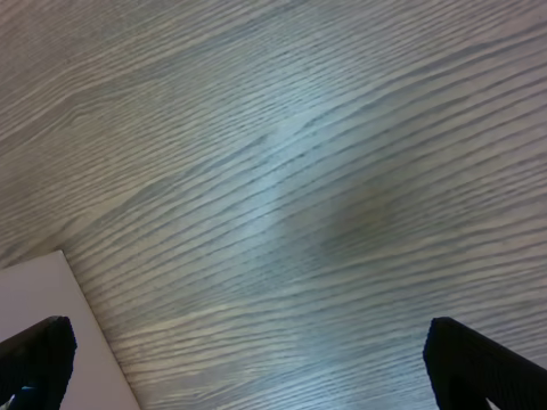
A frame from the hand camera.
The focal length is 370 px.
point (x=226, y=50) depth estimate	295 mm
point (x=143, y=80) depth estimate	306 mm
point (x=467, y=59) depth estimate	274 mm
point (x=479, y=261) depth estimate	289 mm
